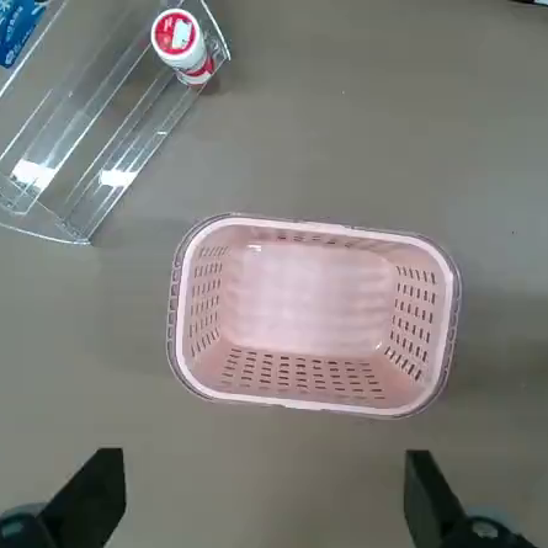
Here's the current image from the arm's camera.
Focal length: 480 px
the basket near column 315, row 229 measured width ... 19.9 centimetres
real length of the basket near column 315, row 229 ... 30.0 centimetres
